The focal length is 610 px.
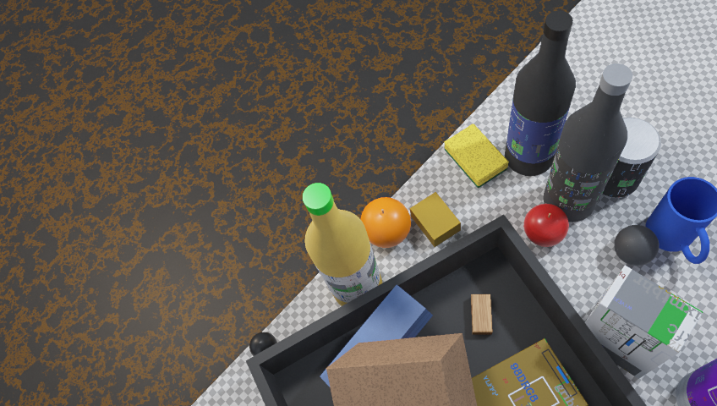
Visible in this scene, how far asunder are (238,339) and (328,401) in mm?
1081

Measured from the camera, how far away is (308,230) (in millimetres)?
726

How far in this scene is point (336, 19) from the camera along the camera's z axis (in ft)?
7.74

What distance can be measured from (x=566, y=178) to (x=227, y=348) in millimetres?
1331

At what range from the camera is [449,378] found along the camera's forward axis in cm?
64.7

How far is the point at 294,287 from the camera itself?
1901 mm

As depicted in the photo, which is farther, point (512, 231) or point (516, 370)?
point (512, 231)

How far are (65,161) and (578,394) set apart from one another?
2.06 m

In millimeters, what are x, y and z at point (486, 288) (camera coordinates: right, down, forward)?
(183, 123, 868)

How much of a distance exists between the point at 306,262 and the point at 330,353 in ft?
3.54

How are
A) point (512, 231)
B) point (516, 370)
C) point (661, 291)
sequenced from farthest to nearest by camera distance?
point (512, 231)
point (516, 370)
point (661, 291)

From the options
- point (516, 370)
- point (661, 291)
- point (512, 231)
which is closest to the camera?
point (661, 291)

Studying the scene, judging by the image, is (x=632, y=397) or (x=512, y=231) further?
(x=512, y=231)

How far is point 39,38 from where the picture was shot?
254.1 cm

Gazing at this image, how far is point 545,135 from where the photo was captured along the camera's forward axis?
834 millimetres

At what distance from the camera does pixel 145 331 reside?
6.253 ft

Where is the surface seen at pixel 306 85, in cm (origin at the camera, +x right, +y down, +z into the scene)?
(-19.2, -43.5, 224.0)

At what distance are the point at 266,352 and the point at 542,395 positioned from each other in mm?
352

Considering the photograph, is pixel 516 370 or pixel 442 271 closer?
pixel 516 370

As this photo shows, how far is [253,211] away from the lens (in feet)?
6.69

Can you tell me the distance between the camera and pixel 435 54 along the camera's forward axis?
221.8 centimetres

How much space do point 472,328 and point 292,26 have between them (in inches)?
71.09

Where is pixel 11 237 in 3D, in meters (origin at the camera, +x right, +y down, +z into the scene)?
(-1.217, 0.120, 2.129)
